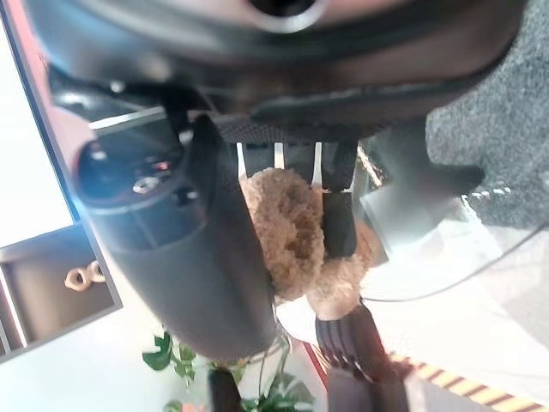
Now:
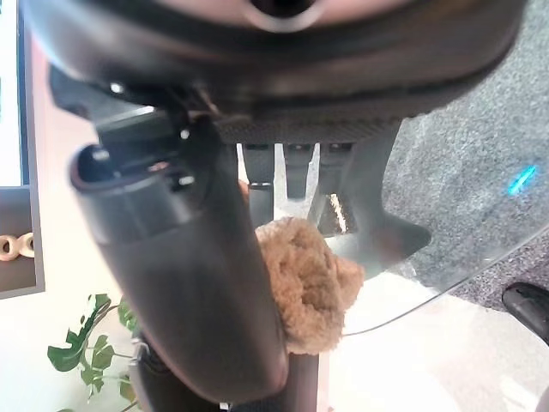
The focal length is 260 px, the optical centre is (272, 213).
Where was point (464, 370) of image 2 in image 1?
[545, 300]
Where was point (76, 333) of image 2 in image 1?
[161, 337]
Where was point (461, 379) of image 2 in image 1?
[543, 310]
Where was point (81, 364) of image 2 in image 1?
[172, 361]
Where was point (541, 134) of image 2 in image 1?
out of view
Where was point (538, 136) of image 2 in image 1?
out of view
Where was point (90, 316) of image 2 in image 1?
hidden
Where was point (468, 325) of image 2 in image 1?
[543, 255]
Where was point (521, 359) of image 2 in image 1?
out of view
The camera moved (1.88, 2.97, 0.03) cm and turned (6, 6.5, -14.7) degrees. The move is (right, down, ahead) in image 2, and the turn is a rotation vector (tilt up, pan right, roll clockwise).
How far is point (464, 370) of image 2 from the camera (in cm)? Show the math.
Match in image 1: (545, 300)
Lens distortion: too large to triangulate
Estimated depth ≈ 56.7 cm
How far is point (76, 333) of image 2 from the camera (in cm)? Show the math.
Match in image 1: (161, 337)
Lens distortion: small
Without the rotation = (161, 337) rotated by (-6, -6.5, 14.7) degrees = (81, 341)
Parallax in y = 341 - 333 = 8 px, too small to triangulate
Estimated depth ≈ 97.6 cm
